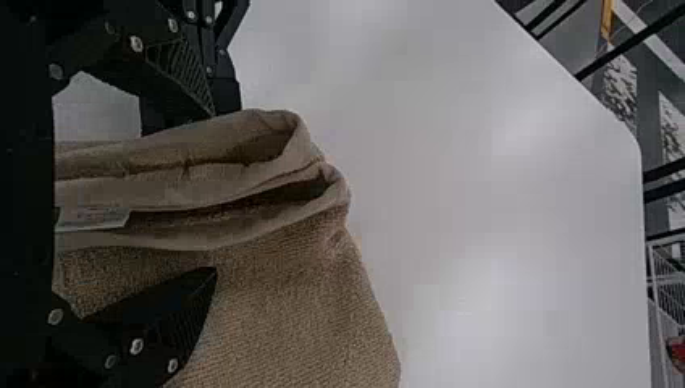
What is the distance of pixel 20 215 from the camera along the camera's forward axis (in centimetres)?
8.9

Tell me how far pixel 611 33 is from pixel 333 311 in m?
4.483

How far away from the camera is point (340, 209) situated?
23.4 centimetres

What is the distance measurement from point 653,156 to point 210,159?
143.65 inches

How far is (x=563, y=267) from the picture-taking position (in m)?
0.370

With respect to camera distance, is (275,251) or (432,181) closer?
(275,251)

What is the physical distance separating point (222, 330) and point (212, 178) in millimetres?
85

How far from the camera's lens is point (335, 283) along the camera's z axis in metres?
0.219

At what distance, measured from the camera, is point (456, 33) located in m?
0.462

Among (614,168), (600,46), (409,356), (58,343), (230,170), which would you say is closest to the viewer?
(58,343)

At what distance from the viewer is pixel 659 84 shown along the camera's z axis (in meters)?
3.606

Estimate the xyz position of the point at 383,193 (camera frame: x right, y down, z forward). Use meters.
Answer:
(0.031, 0.001, 0.300)

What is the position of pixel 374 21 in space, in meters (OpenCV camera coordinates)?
(0.029, -0.191, 0.391)

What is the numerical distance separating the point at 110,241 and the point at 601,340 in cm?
43.6

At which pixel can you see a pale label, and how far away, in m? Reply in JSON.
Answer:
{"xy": [94, 217], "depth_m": 0.177}

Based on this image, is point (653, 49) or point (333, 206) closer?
point (333, 206)

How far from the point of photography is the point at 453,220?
1.065 ft

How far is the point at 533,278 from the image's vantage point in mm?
344
